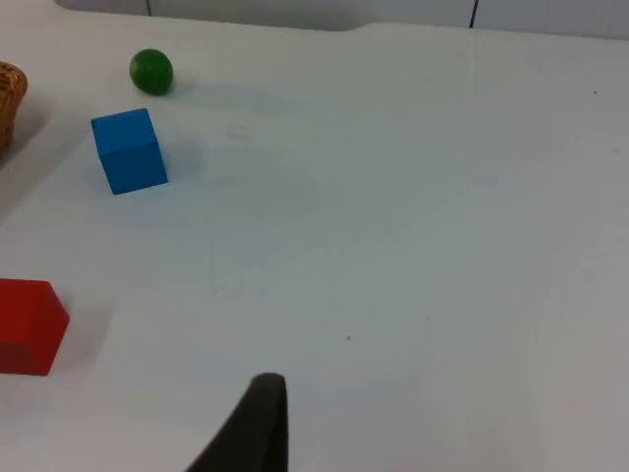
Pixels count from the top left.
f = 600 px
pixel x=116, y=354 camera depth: 41.7 centimetres
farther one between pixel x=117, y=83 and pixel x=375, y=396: pixel x=117, y=83
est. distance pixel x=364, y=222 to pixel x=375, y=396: 16.6 centimetres
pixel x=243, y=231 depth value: 50.1 centimetres
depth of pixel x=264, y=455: 8.3 centimetres
